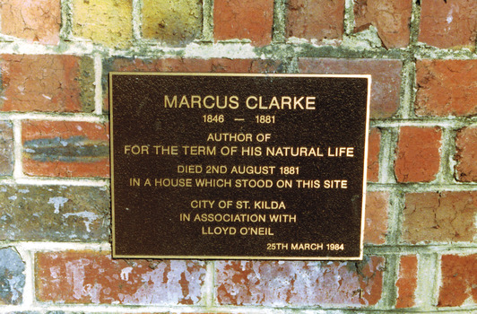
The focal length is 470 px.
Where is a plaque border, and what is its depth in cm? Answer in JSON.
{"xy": [241, 74], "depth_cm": 62.7}
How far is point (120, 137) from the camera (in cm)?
63.3
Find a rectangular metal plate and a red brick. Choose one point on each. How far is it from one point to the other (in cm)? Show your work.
Rectangular metal plate: pixel (238, 166), depth ≈ 64.2 cm
Red brick: pixel (189, 65), depth ≈ 63.1 cm
Gap across the image ≈ 15.0 cm
Depth gap = 64.2 - 63.1 = 1.1 cm
Straight-line distance = sqrt(gap across the image^2 + depth gap^2) = sqrt(15.0^2 + 1.1^2) = 15.0 cm
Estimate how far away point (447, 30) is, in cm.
62.7
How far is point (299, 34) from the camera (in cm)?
62.7
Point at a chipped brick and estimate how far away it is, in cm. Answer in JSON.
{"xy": [116, 280], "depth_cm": 67.0}
